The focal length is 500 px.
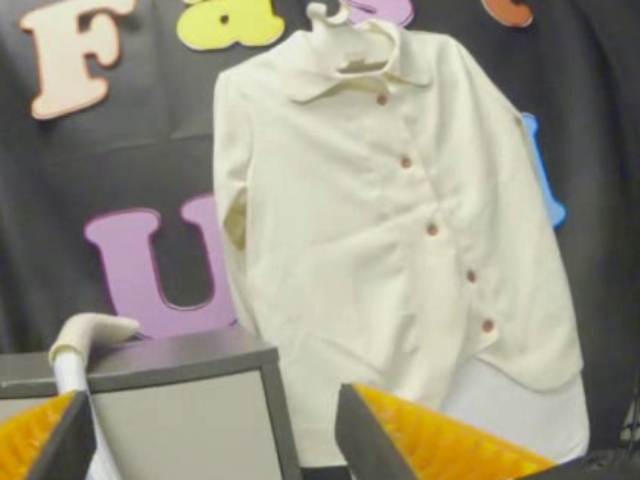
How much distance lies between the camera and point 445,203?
2.087 feet

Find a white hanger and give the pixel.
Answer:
[355, 40]

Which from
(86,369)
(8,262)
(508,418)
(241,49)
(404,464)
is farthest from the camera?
(241,49)

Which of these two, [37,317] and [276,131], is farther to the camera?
[37,317]

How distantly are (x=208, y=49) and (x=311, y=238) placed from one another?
642 mm

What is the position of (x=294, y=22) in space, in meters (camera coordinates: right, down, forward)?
(-0.040, -0.562, 1.034)

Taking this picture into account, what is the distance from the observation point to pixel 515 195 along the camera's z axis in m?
0.64

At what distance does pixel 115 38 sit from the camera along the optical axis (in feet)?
2.99

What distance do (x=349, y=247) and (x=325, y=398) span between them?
20.0cm

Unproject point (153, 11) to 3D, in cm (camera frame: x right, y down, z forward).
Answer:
(-35.3, -58.0, 95.1)

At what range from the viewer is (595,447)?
1.06 meters

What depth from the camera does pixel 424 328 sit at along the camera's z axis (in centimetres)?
58.4

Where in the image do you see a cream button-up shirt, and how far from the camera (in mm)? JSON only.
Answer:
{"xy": [396, 208], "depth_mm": 610}

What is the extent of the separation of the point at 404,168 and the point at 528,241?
0.687 feet

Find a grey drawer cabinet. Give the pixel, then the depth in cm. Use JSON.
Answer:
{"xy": [186, 444], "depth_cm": 36.3}

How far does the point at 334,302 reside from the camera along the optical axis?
1.860ft

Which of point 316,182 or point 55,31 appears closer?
point 316,182

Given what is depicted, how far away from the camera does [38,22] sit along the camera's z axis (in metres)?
0.86

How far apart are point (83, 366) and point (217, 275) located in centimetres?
57.7

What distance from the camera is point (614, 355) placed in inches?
43.02
